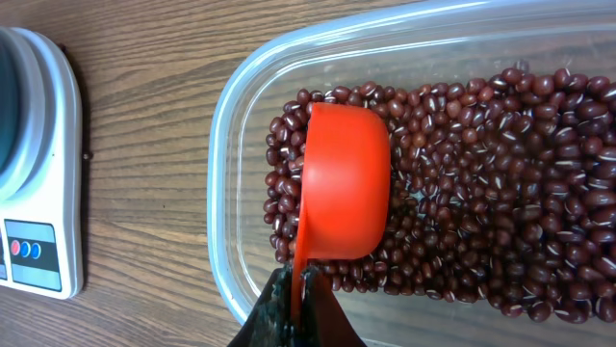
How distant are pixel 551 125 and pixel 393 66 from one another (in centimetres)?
7.5

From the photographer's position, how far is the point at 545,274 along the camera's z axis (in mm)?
111

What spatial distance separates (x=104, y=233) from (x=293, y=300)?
0.771ft

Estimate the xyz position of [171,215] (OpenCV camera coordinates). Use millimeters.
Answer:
(-96, 31, 223)

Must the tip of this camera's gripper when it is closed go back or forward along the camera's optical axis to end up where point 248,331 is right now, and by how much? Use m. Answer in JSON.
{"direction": "back", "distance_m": 0.035}

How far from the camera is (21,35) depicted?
0.245 metres

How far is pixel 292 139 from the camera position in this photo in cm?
14.4

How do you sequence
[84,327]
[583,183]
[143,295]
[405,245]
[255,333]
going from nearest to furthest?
[255,333], [583,183], [405,245], [143,295], [84,327]

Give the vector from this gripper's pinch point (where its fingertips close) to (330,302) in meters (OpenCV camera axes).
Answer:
(0.006, -0.005, -0.024)

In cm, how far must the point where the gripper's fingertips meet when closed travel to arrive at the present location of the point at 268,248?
10.1

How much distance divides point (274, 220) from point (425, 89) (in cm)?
8.9

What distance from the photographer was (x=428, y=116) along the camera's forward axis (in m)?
0.131

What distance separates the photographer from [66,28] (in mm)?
272

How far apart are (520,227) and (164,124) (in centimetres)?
22.2

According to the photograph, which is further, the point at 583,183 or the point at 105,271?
the point at 105,271

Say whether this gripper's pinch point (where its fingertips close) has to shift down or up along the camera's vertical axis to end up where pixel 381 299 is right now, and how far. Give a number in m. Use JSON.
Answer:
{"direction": "down", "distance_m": 0.034}

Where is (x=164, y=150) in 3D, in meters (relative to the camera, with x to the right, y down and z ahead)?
(-0.103, -0.015, 0.227)

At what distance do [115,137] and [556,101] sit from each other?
0.903 feet

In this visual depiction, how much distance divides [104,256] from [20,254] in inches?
3.05

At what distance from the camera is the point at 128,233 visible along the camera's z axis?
0.784ft

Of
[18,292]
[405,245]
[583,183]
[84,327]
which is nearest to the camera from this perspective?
[583,183]

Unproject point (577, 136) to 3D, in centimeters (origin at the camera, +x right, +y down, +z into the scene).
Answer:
(9.6, -1.2, 10.9)

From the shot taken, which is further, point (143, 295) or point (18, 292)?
point (18, 292)

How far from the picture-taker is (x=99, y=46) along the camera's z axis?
0.837ft

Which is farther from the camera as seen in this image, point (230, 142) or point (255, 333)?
point (230, 142)

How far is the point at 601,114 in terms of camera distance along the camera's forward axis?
0.344ft

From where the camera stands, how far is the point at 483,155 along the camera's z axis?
0.404 ft
